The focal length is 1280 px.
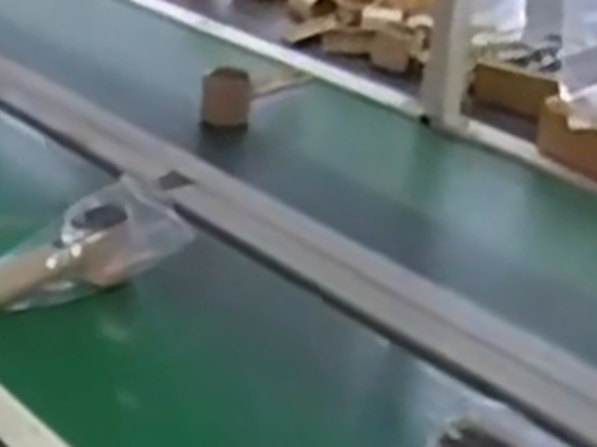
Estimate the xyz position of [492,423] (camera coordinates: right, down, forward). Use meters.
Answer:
(0.118, 0.122, 0.807)

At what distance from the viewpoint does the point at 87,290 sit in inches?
42.91

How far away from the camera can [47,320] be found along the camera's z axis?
1078 mm

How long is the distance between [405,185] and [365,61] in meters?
0.238

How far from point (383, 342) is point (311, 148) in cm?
50.5

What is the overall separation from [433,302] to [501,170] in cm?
37.1

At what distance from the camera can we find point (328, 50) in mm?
1689

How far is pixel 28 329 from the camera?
107.1 cm

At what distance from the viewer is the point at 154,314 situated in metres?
1.091

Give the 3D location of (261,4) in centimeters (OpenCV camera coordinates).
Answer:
(-5.6, -33.3, 194.2)

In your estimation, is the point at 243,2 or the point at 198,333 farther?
the point at 243,2

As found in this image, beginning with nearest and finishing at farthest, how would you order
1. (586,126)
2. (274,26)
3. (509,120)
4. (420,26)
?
1. (586,126)
2. (509,120)
3. (420,26)
4. (274,26)

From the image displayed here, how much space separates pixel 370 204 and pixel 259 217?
0.205 m

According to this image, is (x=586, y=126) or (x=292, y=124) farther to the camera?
(x=292, y=124)

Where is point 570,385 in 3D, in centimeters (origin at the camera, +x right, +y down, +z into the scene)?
(20.0, 11.9, 97.9)

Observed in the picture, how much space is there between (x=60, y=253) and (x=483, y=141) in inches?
22.37

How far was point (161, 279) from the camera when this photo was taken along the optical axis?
1.102 m

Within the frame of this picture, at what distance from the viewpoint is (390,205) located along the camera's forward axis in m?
1.412

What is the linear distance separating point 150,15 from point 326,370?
0.895 m

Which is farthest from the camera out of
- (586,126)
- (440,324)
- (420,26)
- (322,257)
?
(420,26)

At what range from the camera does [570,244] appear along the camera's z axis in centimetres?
138.5

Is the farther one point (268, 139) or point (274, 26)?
point (274, 26)

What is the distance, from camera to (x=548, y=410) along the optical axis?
0.966 metres
